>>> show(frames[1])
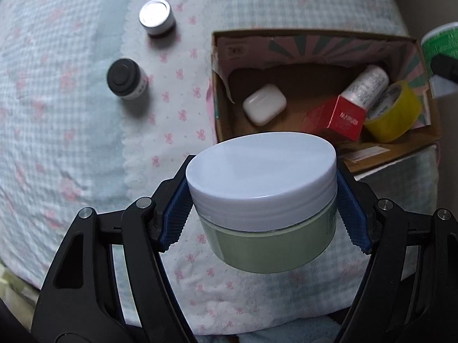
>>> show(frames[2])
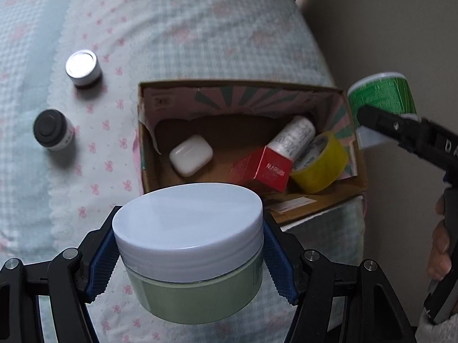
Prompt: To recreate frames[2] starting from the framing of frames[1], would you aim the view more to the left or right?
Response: right

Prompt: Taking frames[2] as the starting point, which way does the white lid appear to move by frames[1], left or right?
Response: right

